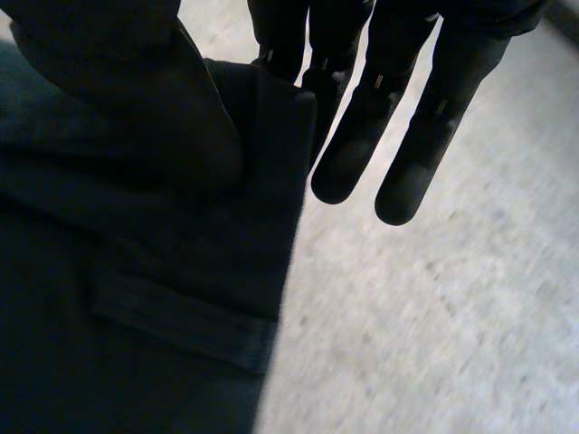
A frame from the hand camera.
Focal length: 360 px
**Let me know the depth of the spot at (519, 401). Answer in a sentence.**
The image puts the spot at (519, 401) at a depth of 59.6 cm.

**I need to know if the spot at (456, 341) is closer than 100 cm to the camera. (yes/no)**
Yes.

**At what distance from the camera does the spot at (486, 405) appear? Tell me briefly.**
The spot at (486, 405) is at a depth of 57.9 cm.

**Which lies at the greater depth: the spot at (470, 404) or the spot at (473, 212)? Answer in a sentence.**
Of the spot at (470, 404) and the spot at (473, 212), the more distant from the viewpoint is the spot at (473, 212).

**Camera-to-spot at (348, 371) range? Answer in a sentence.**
The estimated depth of the spot at (348, 371) from the camera is 54.3 cm.

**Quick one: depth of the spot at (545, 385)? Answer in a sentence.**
From the viewpoint of this photo, the spot at (545, 385) is 61.9 cm away.

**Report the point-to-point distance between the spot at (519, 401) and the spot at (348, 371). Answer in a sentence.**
The distance separating the spot at (519, 401) and the spot at (348, 371) is roughly 31.3 cm.

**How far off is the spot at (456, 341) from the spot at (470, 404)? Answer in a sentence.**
The vector from the spot at (470, 404) to the spot at (456, 341) has a length of 9.8 cm.

